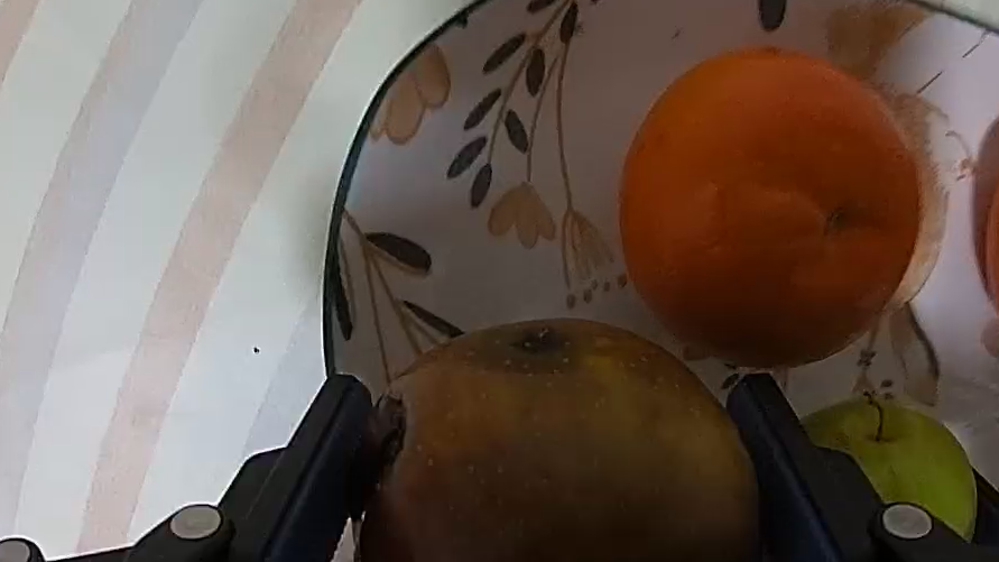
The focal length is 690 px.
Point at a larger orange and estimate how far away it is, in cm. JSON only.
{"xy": [767, 178], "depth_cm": 11.2}
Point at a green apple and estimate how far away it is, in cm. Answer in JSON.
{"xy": [905, 452], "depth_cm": 11.8}
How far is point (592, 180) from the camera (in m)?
0.156
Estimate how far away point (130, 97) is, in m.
0.141
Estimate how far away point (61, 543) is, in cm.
14.1
